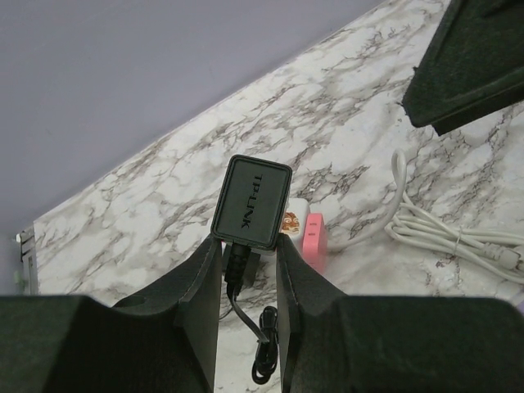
the black square plug adapter seen at 250,212 width (real) ... 3 cm
